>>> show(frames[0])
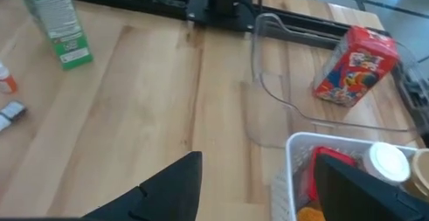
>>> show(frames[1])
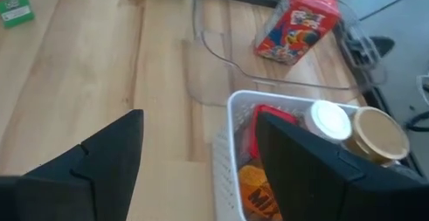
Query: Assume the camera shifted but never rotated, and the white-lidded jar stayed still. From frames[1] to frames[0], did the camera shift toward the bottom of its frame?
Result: No
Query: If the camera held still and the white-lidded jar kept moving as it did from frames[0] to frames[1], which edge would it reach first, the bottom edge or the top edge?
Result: The top edge
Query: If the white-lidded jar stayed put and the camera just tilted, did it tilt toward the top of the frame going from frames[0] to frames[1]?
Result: No
